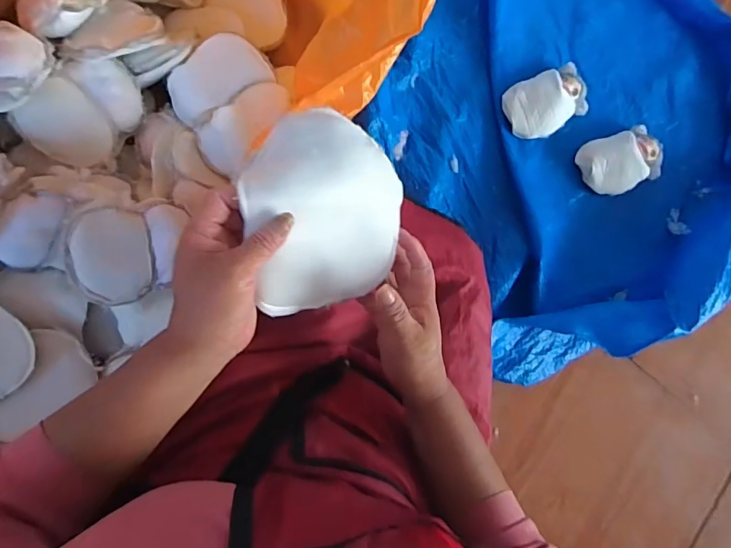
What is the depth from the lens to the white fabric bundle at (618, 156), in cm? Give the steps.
Opposite edges: (581, 175), (662, 149)
Physical size across the view ~ 18.3 cm
Apparent size = sqrt((662 - 581)**2 + (175 - 149)**2) = 85 px
Focal length ~ 460 px
Depth = focal length * physical size / apparent size = 460 * 18.3 / 85 = 99.0 cm
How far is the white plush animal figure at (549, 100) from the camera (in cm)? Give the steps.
Opposite edges: (507, 120), (586, 86)
Physical size across the view ~ 18.2 cm
Apparent size = sqrt((586 - 507)**2 + (120 - 86)**2) = 86 px
Depth = focal length * physical size / apparent size = 460 * 18.2 / 86 = 97.3 cm
